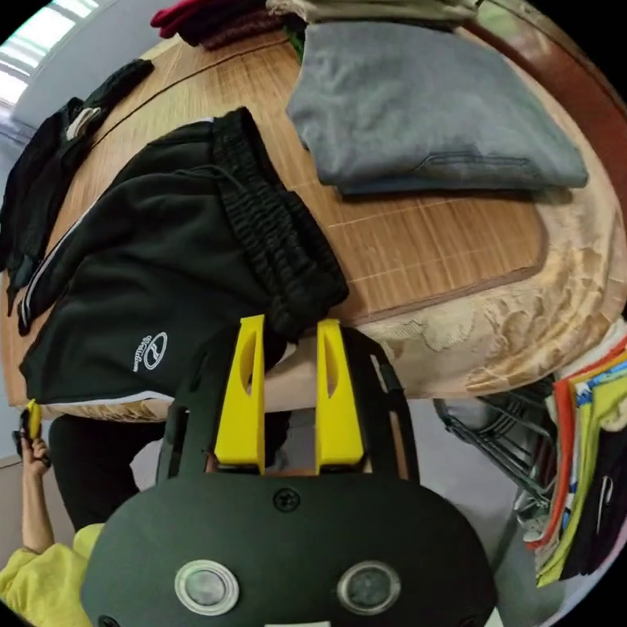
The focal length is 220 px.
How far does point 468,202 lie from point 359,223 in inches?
5.03

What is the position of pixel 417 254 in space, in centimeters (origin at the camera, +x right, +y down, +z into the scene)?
(10.1, -5.7, 20.2)

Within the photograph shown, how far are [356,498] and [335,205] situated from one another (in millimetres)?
234

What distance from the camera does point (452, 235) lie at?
19.8cm

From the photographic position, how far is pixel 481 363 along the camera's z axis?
21.7cm

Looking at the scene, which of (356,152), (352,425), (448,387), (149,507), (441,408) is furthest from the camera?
(441,408)

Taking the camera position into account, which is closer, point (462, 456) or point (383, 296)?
point (383, 296)

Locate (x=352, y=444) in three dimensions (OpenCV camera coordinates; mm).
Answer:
(13, 40, 62)

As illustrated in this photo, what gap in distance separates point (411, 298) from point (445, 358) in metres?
0.07

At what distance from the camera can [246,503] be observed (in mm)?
39

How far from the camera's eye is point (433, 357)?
7.86 inches

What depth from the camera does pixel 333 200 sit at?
8.59 inches

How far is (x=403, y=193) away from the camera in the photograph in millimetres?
210

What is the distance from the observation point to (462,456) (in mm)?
590

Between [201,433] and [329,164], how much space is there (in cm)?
20.7

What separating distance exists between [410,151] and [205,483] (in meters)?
0.24

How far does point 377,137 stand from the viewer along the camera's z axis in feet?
0.52

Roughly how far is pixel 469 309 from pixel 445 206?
10.8 centimetres

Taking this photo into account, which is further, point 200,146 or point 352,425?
point 200,146

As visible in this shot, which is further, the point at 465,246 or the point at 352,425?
the point at 465,246

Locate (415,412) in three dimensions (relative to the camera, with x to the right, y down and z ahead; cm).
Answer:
(34.0, 31.4, 64.7)

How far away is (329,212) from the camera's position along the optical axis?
217 millimetres

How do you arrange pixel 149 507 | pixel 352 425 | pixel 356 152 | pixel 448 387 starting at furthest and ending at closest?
1. pixel 448 387
2. pixel 356 152
3. pixel 352 425
4. pixel 149 507
